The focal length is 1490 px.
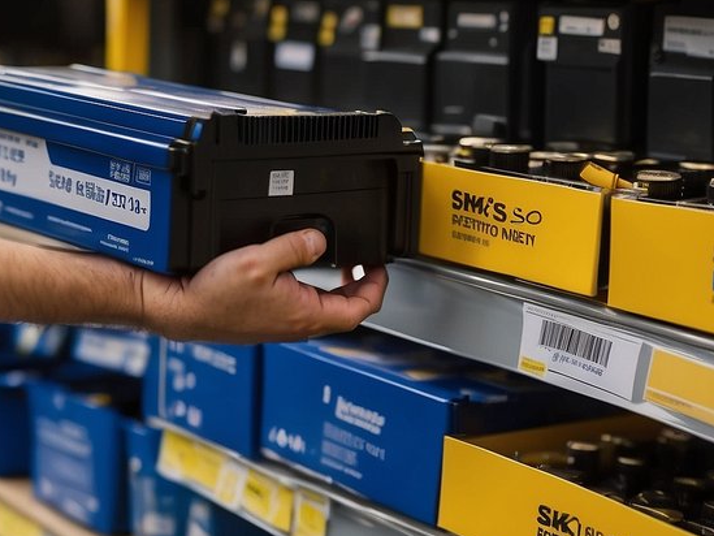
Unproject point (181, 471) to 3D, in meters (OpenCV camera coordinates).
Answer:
(-0.26, 0.30, 2.19)

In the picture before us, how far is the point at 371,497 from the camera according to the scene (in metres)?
1.80

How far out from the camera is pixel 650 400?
56.6 inches

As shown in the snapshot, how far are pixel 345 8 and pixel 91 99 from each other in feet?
1.99

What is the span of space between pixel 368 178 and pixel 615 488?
42cm

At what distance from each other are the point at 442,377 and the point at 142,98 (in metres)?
0.52

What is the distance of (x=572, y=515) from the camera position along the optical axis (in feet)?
5.09

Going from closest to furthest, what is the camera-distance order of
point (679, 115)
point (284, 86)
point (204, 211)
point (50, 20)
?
point (204, 211)
point (679, 115)
point (284, 86)
point (50, 20)

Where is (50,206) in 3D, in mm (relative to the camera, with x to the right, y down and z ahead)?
(-341, -68, 1636)

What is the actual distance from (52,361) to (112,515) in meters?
0.76

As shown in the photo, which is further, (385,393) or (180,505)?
(180,505)

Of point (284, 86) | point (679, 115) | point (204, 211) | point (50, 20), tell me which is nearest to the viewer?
point (204, 211)

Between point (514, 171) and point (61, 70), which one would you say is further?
point (61, 70)

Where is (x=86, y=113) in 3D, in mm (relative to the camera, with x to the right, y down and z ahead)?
(-290, -165, 1576)

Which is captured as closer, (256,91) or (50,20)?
(256,91)

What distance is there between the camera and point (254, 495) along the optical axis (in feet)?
6.64

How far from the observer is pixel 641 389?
145cm

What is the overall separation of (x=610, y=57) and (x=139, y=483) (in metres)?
1.09

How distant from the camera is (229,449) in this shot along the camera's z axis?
205cm

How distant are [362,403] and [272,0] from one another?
72 centimetres

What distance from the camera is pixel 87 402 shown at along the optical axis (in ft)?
8.65

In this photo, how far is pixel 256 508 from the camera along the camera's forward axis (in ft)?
6.61

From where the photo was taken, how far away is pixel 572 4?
1801mm
